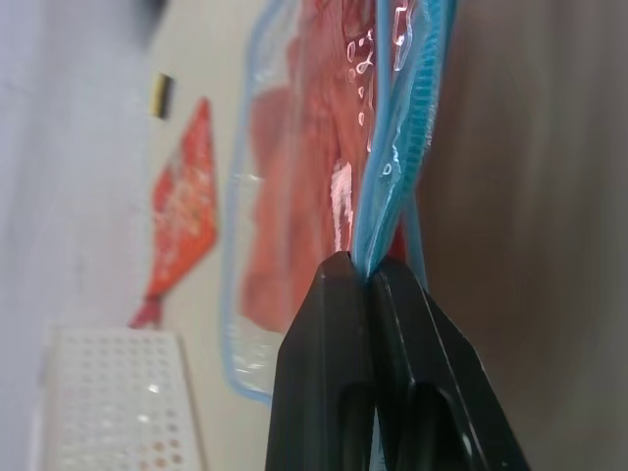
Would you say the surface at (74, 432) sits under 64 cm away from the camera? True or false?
True
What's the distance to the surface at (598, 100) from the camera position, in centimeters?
Somewhere near 13.0 cm.
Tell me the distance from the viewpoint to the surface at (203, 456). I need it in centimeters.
Around 35.1 cm.
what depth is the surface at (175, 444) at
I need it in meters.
The surface at (175, 444) sits about 0.347 m away.
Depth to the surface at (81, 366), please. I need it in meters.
0.351 m from the camera.
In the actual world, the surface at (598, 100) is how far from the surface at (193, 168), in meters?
It's about 0.409 m.
